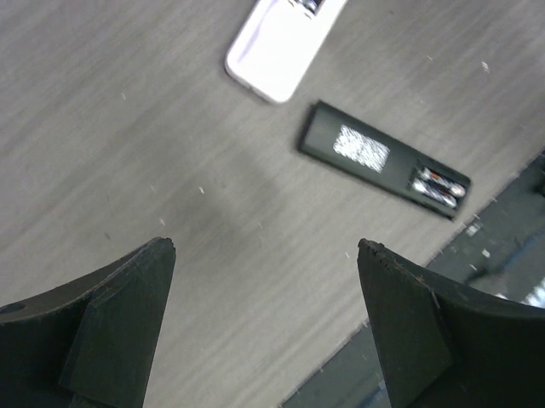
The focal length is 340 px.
camera distance: the surface at (x=29, y=240) less than the surface at (x=77, y=330)? True or false? False.
camera distance: the surface at (x=94, y=20) less than the surface at (x=441, y=14)? True or false? True.
camera distance: the surface at (x=362, y=116) less than the surface at (x=118, y=96)? True or false? False.
What's the camera depth reading for the surface at (x=292, y=142), in centimetres? Tell me briefly. Close to 24.3 centimetres.
How far apart, point to point, are the surface at (x=362, y=116) and the surface at (x=292, y=142), in centimetres? Tell me briefly. Around 5.9 centimetres.
